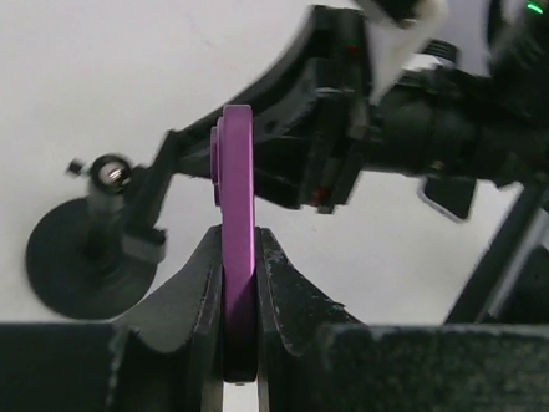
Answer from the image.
### Tell me whether the surface at (371, 274) is closer to the camera than the surface at (32, 103).
no

### So how far away from us is the surface at (239, 203) in this picture in centimeters? Round it.
12

### Less than 61 cm between the lens and the surface at (20, 193)?
yes

### How much distance separates the camera from the surface at (13, 15) in centimeters? Round it.
49

### Tell me the distance from the viewpoint to the surface at (98, 319). (in centimeters) Round it.
40

### Find the real distance, not the image one, between the surface at (32, 103) and the surface at (459, 344). (in centimeters) Round it.
50

